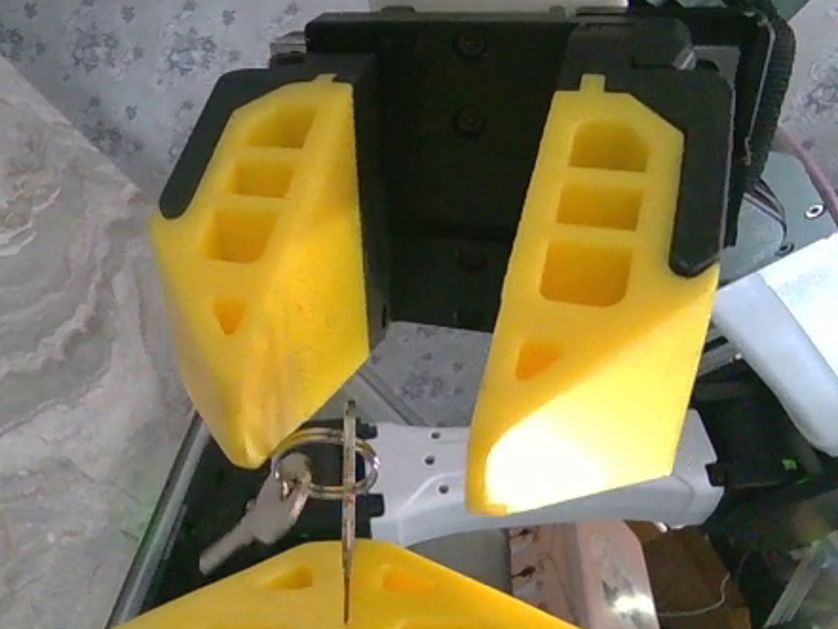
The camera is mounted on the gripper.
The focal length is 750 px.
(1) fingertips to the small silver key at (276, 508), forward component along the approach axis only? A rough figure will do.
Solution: 25 cm
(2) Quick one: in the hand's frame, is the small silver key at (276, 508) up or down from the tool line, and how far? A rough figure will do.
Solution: Down: 20 cm
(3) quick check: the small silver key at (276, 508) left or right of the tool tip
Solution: Left
